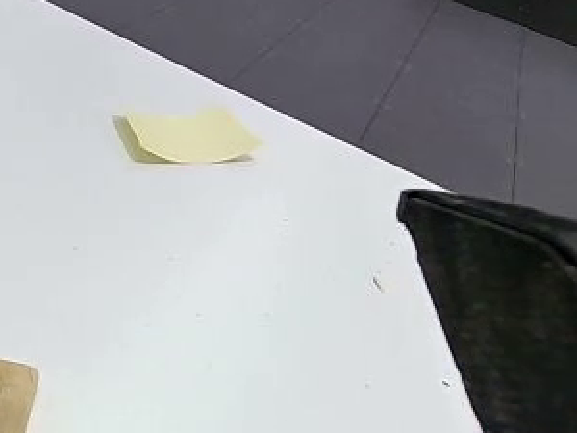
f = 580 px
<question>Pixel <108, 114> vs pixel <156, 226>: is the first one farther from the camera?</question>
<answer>Yes</answer>
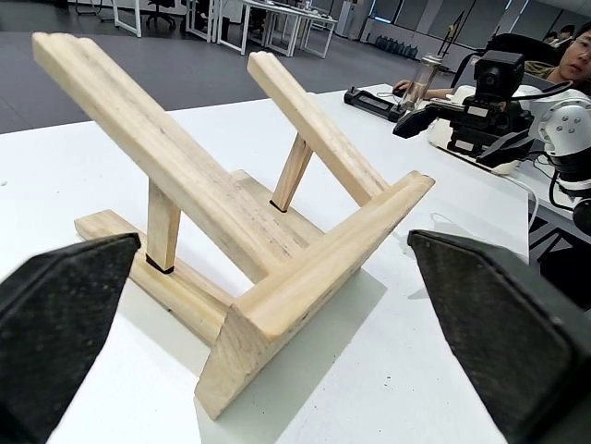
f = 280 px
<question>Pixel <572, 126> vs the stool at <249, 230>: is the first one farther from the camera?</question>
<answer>Yes</answer>
